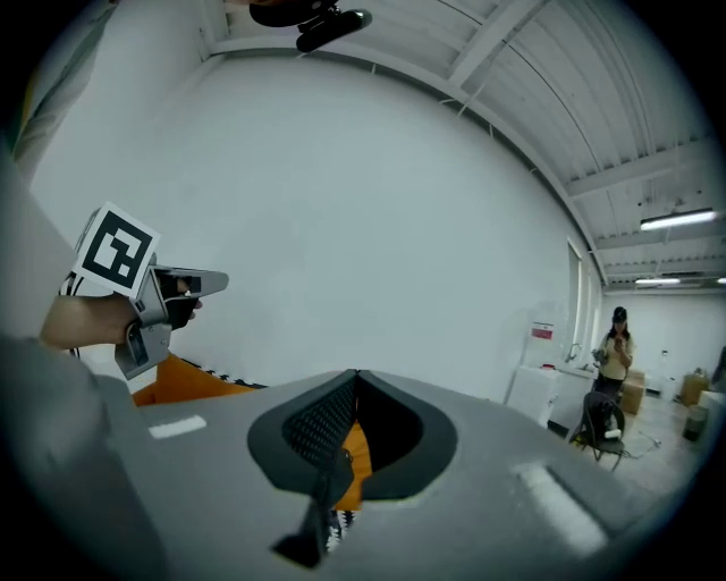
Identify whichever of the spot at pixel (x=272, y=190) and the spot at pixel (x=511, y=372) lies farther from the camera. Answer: spot at pixel (x=511, y=372)
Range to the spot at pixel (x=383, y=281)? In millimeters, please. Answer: 710
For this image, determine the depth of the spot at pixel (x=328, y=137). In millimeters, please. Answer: 683
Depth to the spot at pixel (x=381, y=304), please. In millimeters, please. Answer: 703
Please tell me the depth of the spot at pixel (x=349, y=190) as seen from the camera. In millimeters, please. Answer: 697
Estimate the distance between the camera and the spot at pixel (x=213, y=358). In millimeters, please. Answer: 542
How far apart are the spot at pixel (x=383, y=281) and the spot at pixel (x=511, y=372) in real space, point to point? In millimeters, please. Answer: 1146
